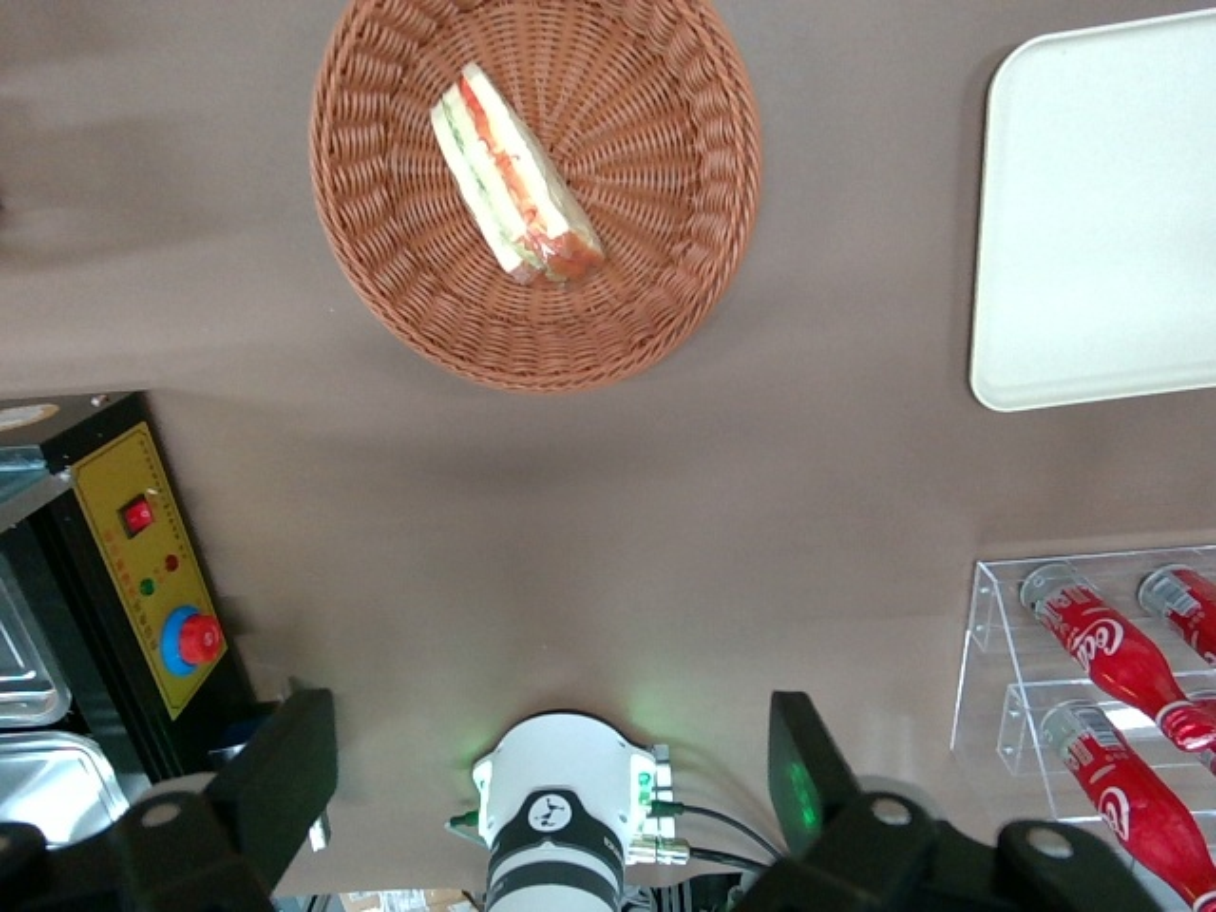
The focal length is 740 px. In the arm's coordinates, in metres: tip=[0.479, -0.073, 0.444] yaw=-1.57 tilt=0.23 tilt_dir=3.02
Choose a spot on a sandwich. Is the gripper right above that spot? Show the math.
Sandwich: at (510, 175)
Going straight down, the gripper lands at: (608, 322)
Offset right in the picture ≈ -0.055 m
Offset up in the picture ≈ 0.105 m
Picture right, in the arm's axes = (cos(yaw), sin(yaw)) = (cos(-1.57), sin(-1.57)) = (0.001, -1.000)
Picture up, in the arm's axes = (-sin(yaw), cos(yaw)) = (1.000, 0.001)
Move = offset right · picture right + offset up · picture up = -0.055 · (0.001, -1.000) + 0.105 · (1.000, 0.001) = (0.105, 0.055) m
New position = tip + move = (0.479, -0.073) + (0.105, 0.055) = (0.584, -0.018) m
Length of the move = √(0.105² + 0.055²) = 0.119 m
Lined up (within 0.02 m)? 0.119 ≥ 0.02, so no
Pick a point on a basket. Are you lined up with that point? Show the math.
Basket: at (646, 285)
Going straight down, the gripper lands at: (608, 322)
Offset right in the picture ≈ 0.029 m
Offset up in the picture ≈ 0.026 m
Picture right, in the arm's axes = (cos(yaw), sin(yaw)) = (cos(-1.57), sin(-1.57)) = (0.001, -1.000)
Picture up, in the arm's axes = (-sin(yaw), cos(yaw)) = (1.000, 0.001)
Move = offset right · picture right + offset up · picture up = 0.029 · (0.001, -1.000) + 0.026 · (1.000, 0.001) = (0.026, -0.029) m
New position = tip + move = (0.479, -0.073) + (0.026, -0.029) = (0.505, -0.102) m
Length of the move = √(0.026² + (-0.029)²) = 0.039 m
Lined up (within 0.02 m)? 0.039 ≥ 0.02, so no
